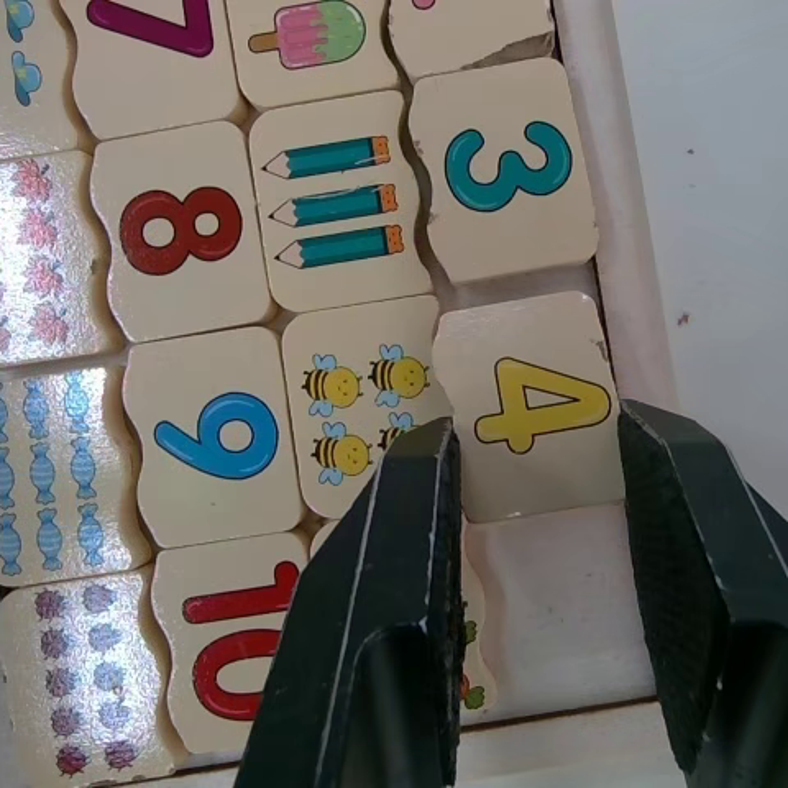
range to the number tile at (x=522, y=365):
10cm
